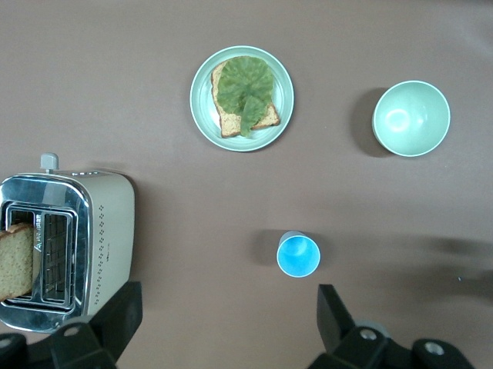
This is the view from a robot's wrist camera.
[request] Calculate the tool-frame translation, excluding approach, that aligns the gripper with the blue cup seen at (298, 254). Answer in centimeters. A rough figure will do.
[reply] Move the gripper 11 cm to the right and 11 cm down.
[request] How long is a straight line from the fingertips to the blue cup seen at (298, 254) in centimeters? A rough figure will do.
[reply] 44 cm from the fingertips.
